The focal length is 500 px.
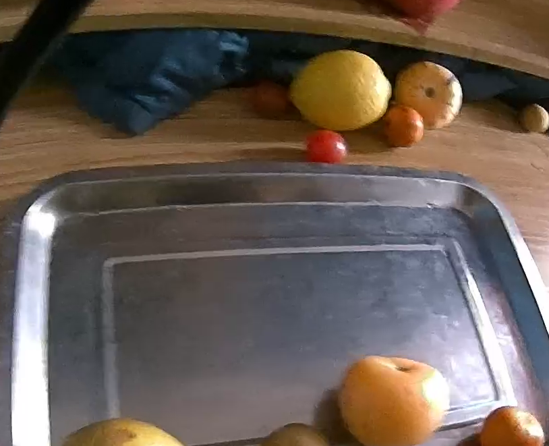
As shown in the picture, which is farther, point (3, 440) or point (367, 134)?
point (367, 134)

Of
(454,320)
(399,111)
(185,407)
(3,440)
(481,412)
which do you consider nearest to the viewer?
(3,440)

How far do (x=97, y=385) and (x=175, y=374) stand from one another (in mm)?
37

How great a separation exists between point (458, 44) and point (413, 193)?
0.13 meters

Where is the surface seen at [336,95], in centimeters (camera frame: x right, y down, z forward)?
(3.8, -8.3, 31.1)

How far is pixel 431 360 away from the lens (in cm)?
25.0

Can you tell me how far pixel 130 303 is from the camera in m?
0.24

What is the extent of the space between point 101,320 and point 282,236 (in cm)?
10.8

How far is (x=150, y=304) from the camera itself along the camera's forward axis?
0.24 m

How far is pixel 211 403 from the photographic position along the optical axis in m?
0.22

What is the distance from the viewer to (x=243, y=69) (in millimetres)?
340

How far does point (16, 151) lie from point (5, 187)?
3.1 cm

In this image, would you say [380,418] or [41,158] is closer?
[380,418]

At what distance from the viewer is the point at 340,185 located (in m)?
0.30

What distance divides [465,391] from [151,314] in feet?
0.56

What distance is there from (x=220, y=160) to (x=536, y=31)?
1.057ft

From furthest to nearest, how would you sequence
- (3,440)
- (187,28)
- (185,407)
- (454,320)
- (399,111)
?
(399,111) → (187,28) → (454,320) → (185,407) → (3,440)

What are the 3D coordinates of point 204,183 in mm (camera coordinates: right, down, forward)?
(-39, -23, 277)

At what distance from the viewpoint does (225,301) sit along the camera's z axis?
0.814 ft

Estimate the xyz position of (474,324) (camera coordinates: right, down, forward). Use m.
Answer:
(0.117, 0.056, 0.269)

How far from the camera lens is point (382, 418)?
0.625 feet

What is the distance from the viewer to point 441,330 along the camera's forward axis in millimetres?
262

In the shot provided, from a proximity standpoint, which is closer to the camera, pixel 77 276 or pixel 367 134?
pixel 77 276
